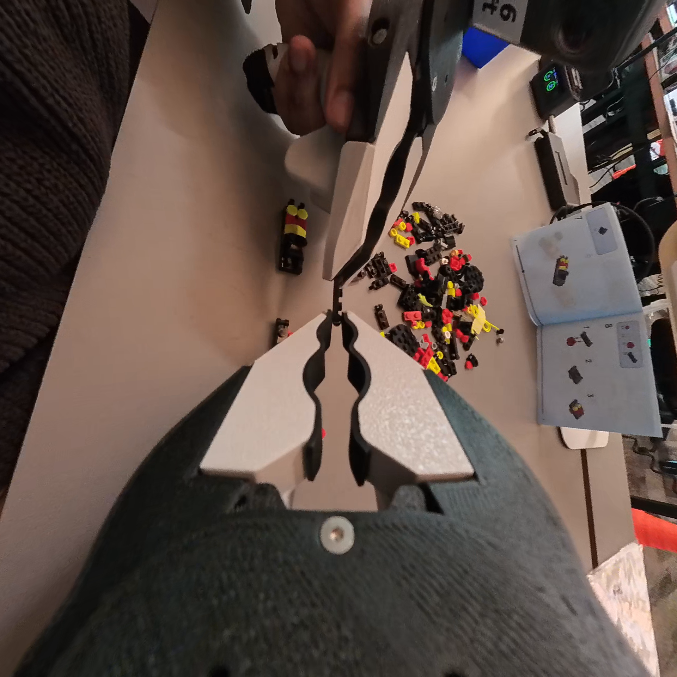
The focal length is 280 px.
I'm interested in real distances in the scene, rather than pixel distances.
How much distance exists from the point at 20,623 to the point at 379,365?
18.4 cm

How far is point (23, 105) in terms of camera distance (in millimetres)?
94

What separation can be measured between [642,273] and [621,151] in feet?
2.648

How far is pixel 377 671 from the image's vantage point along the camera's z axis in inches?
1.45

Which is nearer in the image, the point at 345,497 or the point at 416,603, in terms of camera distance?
the point at 416,603

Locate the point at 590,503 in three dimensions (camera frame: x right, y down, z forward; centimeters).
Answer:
(35.9, 23.5, 40.5)

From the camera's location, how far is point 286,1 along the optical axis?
6.18 inches

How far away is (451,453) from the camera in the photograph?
68 mm

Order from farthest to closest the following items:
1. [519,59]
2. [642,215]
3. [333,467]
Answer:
[642,215] > [519,59] > [333,467]

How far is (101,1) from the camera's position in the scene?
111mm

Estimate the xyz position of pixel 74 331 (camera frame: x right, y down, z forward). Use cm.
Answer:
(-13.1, -0.3, 14.1)

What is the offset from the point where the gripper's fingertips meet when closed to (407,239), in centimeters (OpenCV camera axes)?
(6.8, -8.3, 12.6)

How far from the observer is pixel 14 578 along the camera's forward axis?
11.9 cm

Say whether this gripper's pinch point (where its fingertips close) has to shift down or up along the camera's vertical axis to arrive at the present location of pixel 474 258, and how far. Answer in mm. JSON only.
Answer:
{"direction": "up", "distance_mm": 81}

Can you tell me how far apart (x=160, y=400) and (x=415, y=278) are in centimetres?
23.3

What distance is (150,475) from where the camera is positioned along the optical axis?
0.063 meters

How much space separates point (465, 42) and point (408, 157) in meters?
0.390

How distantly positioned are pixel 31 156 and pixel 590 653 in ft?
0.633

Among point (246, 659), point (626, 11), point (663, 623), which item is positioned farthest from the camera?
point (663, 623)

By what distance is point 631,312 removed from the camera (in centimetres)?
32.2

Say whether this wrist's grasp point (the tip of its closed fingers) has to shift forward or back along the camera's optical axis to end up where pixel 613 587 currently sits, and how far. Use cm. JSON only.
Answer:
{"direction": "forward", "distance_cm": 24.5}

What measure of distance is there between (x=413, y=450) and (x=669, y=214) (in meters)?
2.007

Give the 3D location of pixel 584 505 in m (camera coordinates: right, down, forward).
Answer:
(0.340, 0.231, 0.393)

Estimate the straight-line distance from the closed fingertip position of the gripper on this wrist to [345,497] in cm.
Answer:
14.0

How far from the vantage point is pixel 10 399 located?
12.8cm

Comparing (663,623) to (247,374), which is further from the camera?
(663,623)

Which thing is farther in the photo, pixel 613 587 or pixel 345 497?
pixel 613 587
